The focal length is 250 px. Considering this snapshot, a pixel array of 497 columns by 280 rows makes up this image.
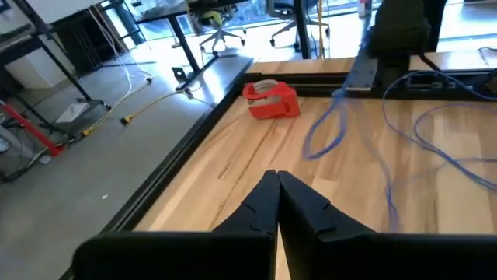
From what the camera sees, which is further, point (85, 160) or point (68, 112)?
point (68, 112)

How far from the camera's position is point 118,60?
14.326ft

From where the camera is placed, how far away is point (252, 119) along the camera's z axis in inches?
22.96

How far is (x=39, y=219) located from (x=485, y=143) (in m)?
2.519

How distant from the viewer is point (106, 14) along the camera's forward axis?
4035 millimetres

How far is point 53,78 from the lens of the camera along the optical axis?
3.851 m

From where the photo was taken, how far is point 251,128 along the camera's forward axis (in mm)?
562

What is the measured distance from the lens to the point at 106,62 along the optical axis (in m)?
4.341

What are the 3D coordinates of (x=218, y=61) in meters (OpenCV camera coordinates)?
(-0.404, -1.008, 3.139)

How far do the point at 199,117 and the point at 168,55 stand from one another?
207.9cm

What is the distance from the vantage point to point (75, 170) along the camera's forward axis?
2.245 m

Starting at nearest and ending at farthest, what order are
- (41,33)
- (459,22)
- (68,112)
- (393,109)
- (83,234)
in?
(393,109)
(83,234)
(459,22)
(41,33)
(68,112)

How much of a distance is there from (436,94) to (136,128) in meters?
2.506

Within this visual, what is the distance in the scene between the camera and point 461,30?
2.046 metres

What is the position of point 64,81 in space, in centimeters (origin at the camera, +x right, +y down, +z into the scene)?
(-300.4, -97.2, 399.7)

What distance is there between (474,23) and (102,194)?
3.263 meters

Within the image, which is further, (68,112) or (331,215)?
(68,112)
